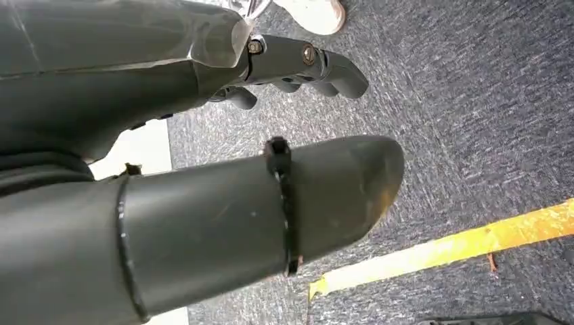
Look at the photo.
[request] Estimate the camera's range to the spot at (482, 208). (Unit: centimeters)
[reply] 40.8
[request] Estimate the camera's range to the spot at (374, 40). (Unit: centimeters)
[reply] 53.3
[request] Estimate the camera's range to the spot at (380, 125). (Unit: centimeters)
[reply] 51.5
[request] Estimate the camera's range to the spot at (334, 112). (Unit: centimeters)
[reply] 58.0
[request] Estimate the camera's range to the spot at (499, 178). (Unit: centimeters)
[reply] 39.8
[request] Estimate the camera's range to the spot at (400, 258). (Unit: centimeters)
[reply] 48.2
